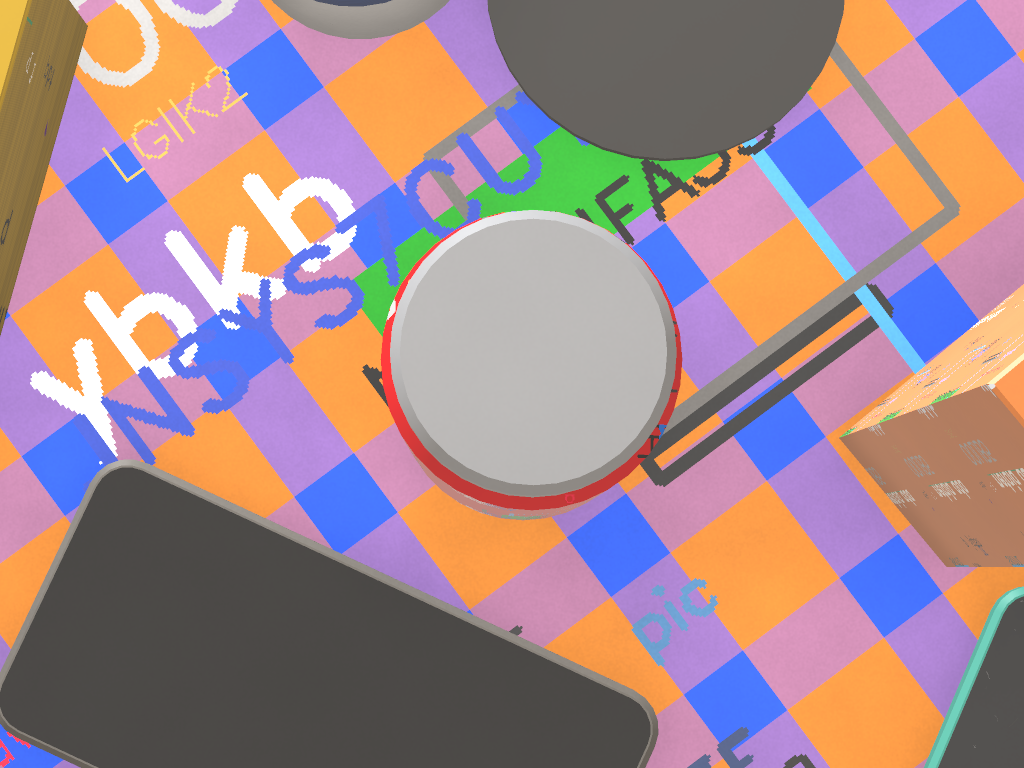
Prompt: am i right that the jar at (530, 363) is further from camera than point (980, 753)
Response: no

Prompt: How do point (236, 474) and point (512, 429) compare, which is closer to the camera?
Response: Comparing how far point (236, 474) and point (512, 429) are from the camera, the nearer is point (512, 429).

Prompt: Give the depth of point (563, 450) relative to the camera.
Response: The camera is separated from point (563, 450) by 53.2 centimetres.

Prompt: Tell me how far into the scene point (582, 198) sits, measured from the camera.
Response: The photo places point (582, 198) at a depth of 67.7 centimetres.

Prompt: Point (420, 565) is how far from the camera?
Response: The estimated depth of point (420, 565) from the camera is 67.0 centimetres.

